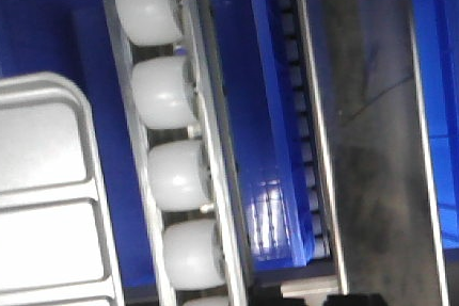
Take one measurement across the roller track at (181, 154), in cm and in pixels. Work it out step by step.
Actual span ≈ 4.1 cm
Endpoints: (135, 163), (224, 147)
Span in pixels = sqrt((224 - 135)^2 + (163 - 147)^2) = 90 px
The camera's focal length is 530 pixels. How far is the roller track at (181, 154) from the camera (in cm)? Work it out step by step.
Depth = focal length * actual span / span in pixels = 530 * 4.1 / 90 = 24.1 cm
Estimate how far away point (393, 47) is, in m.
0.191
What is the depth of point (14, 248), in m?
0.229
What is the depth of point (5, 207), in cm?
22.7
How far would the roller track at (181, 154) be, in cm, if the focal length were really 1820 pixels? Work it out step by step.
Depth = focal length * actual span / span in pixels = 1820 * 4.1 / 90 = 82.9 cm
